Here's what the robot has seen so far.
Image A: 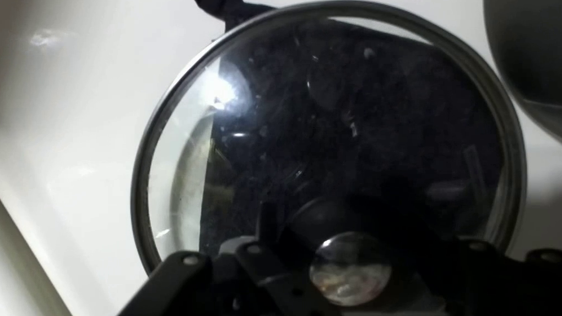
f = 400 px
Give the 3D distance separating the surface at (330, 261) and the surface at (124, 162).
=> 12.5 centimeters
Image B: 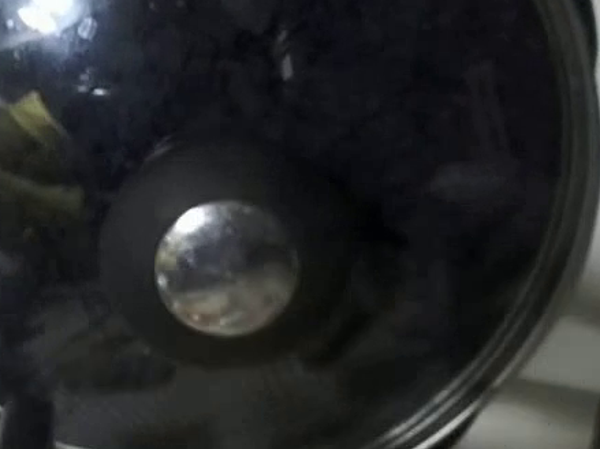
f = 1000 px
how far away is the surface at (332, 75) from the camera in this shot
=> 25.6 centimeters
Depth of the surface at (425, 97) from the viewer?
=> 26.3 centimeters
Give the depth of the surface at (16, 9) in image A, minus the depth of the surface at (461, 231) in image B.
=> -9.1 centimeters
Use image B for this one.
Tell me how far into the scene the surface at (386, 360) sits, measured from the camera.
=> 28.5 centimeters
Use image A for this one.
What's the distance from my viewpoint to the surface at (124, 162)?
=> 20.4 centimeters
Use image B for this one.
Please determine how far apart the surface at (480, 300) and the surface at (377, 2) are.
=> 8.6 centimeters
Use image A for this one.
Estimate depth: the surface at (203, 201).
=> 20.7 centimeters
